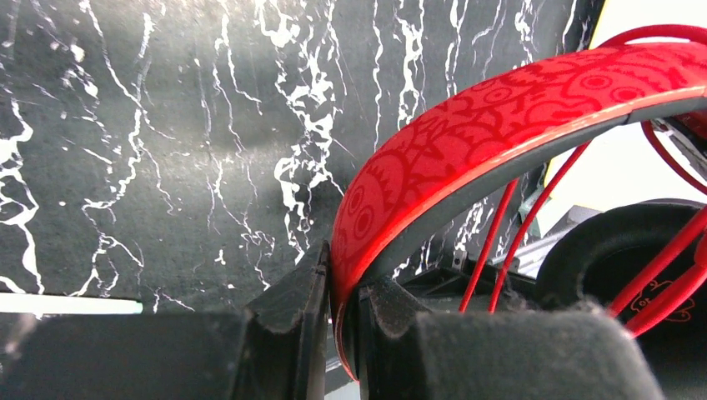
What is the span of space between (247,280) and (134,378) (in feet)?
1.103

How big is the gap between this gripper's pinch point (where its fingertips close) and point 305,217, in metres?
0.211

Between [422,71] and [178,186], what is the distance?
251mm

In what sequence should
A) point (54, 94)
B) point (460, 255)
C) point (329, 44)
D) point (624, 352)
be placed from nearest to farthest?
point (624, 352) → point (54, 94) → point (329, 44) → point (460, 255)

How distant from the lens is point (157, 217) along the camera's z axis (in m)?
0.283

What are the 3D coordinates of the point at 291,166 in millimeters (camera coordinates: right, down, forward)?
(-50, -34, 327)

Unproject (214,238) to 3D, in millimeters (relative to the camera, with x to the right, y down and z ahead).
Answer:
(-116, 31, 316)

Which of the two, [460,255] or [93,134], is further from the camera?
[460,255]

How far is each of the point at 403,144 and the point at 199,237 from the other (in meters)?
0.256

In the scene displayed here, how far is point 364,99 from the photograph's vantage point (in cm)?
33.8

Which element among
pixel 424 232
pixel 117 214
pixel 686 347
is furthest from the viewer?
pixel 117 214

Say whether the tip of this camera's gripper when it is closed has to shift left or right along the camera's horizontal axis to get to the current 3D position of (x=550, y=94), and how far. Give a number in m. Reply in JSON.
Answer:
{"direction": "right", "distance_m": 0.049}

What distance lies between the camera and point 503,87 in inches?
3.56

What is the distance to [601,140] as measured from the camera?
478 mm

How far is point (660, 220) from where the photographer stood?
5.95 inches

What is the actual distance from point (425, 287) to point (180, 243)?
0.209 meters

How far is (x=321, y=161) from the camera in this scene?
341 millimetres

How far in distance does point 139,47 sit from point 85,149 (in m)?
0.078

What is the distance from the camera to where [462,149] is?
3.32 inches

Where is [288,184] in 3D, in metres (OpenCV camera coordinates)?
(-0.053, -0.017, 0.333)

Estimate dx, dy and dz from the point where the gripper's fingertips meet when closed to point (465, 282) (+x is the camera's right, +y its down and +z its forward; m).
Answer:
(0.101, 0.048, 0.149)

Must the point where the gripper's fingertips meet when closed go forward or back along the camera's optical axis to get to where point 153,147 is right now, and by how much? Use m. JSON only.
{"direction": "forward", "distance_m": 0.113}

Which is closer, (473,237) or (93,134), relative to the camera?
(93,134)

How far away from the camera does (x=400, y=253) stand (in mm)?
95

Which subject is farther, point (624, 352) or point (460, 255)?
point (460, 255)

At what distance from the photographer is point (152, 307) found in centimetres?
31.0

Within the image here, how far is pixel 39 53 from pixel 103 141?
59mm
